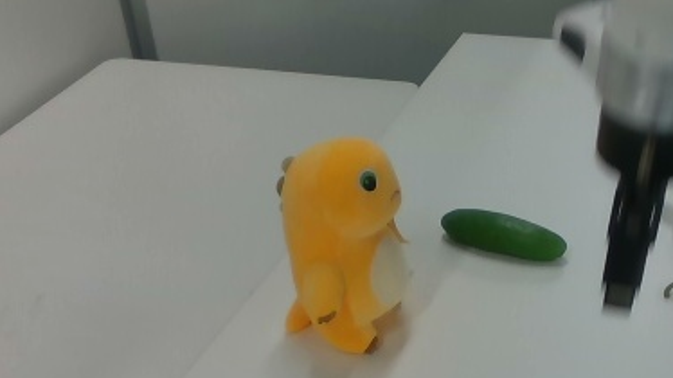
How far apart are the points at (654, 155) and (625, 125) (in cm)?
2.9
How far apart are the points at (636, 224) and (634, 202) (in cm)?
2.6
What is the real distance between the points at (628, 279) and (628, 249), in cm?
2.5
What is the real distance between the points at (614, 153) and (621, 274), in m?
0.09
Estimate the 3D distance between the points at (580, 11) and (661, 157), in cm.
11.3
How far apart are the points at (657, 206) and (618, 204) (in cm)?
2.8
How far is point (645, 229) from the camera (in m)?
0.74
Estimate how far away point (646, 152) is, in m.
0.73
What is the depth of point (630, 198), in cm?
76.1
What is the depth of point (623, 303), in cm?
80.9
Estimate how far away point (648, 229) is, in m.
0.74
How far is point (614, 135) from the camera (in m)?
0.73
